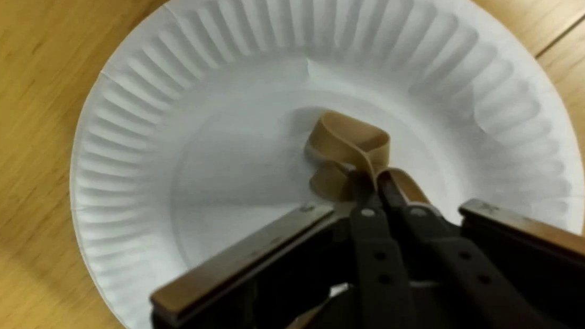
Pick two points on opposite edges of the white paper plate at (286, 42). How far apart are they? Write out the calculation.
True size ≈ 20.6 cm
Opposite edges: (70, 188), (539, 67)
Size in the image = √((539 - 70)² + (188 - 67)²) = 484 px
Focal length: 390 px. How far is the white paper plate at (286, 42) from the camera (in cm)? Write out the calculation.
Distance from the camera = focal length × true size / size in the image = 390 × 20.6 / 484 = 16.6 cm
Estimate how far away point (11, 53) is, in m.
0.177
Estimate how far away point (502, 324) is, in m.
0.070
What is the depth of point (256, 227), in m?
0.191
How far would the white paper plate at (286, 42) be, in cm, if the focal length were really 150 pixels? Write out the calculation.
Distance from the camera = focal length × true size / size in the image = 150 × 20.6 / 484 = 6.4 cm
